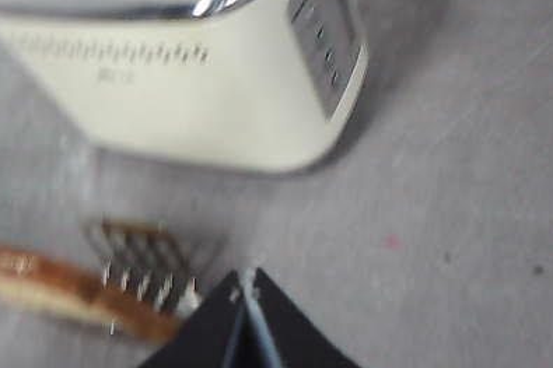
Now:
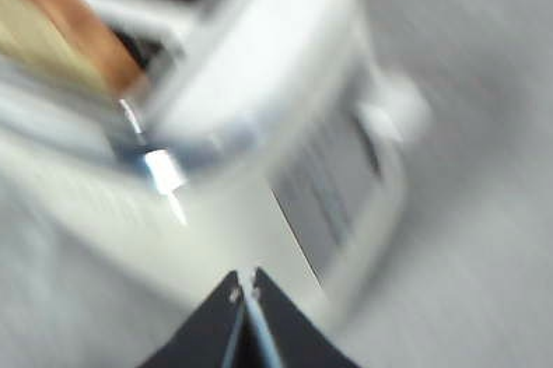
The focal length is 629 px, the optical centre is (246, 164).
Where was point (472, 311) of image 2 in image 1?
[438, 130]
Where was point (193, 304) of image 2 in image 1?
[223, 176]
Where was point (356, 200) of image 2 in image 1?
[342, 51]
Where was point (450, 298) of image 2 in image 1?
[421, 126]
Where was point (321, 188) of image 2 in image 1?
[318, 29]
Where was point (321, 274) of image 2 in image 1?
[325, 108]
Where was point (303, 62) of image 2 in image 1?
out of view
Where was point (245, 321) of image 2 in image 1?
on the gripper
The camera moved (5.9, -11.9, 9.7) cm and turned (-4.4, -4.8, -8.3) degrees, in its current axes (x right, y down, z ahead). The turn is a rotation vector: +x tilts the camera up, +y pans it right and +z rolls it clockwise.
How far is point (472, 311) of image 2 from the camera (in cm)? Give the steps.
Match in image 1: (438, 130)
Lens distortion: small
Corrected for the turn = (438, 130) rotated by (4.4, 4.8, 8.3) degrees = (505, 113)
Parallax in y = 113 - 311 = -198 px
Pixels from centre = 113 - 164 = -51 px
Depth = (focal length · move down - pixels from centre · move ahead) / parallax = (629 · (-11.9) - (-51) · 9.7) / (-198) = (-7485.1 - (-494.7)) / (-198) = -6990.4 / (-198) = 35.3 cm
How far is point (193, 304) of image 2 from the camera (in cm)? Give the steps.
Match in image 1: (223, 176)
Lens distortion: small
Corrected for the turn = (223, 176) rotated by (4.4, 4.8, 8.3) degrees = (278, 128)
Parallax in y = 128 - 304 = -176 px
Pixels from centre = 128 - 164 = -36 px
Depth = (focal length · move down - pixels from centre · move ahead) / parallax = (629 · (-11.9) - (-36) · 9.7) / (-176) = (-7485.1 - (-349.2)) / (-176) = -7135.9 / (-176) = 40.5 cm
